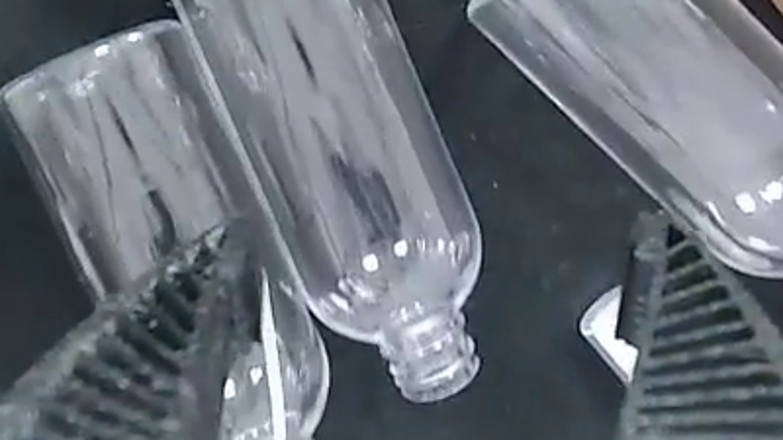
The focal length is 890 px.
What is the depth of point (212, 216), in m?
0.183
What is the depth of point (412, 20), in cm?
21.4
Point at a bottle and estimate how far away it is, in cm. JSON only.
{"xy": [601, 8], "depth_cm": 18.6}
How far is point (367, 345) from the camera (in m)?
0.218
